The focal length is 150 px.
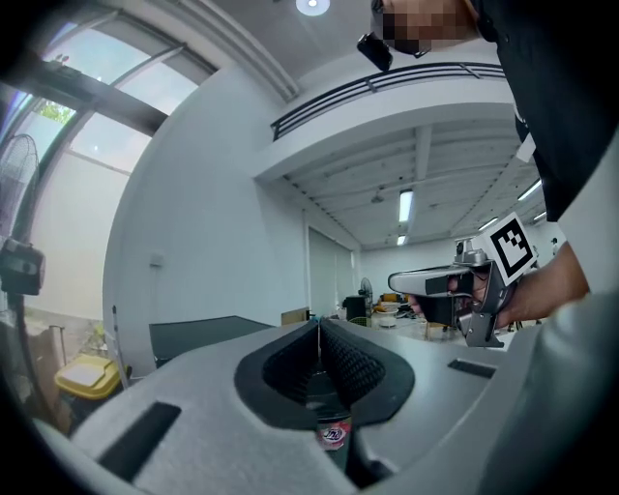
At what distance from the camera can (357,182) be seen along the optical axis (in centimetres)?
224.3

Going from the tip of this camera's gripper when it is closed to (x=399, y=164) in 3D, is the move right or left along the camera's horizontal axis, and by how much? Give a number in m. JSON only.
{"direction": "right", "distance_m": 1.254}

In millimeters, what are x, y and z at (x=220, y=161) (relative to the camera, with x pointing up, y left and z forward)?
(915, 999, 1285)

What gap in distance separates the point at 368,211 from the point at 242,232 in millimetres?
2760

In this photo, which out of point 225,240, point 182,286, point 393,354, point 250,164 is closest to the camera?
point 393,354

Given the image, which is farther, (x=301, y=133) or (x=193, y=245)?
(x=301, y=133)

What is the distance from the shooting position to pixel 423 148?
4.120ft

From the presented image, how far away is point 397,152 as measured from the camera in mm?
1573

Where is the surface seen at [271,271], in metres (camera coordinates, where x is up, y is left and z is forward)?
(-0.308, 0.523, 1.780)

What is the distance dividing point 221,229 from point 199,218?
23.4 cm

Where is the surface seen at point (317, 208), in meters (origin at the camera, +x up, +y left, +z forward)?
(0.809, -0.101, 3.001)

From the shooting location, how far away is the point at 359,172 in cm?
201.7

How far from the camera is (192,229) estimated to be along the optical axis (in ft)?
3.39

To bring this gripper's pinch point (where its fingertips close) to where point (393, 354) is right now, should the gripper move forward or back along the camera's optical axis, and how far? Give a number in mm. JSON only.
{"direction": "back", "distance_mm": 56}

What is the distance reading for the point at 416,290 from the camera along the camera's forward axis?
6.18 inches

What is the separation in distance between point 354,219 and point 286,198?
2070 mm

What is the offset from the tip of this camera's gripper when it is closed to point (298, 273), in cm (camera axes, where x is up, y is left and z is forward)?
(-36.5, 23.7, 216.3)

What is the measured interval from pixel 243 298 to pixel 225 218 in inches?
32.92

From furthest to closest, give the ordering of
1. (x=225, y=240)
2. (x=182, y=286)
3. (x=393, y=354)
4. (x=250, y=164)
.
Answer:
1. (x=250, y=164)
2. (x=225, y=240)
3. (x=182, y=286)
4. (x=393, y=354)

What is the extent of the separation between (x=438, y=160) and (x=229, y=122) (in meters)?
2.91

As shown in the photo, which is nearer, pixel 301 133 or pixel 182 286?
pixel 182 286

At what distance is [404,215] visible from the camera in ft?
8.50

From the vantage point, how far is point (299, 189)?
2.46 meters

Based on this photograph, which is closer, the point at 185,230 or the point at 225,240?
the point at 185,230

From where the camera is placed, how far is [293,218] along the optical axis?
237.5cm

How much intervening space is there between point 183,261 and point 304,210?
6.944ft

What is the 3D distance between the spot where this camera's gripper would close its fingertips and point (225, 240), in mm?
1472
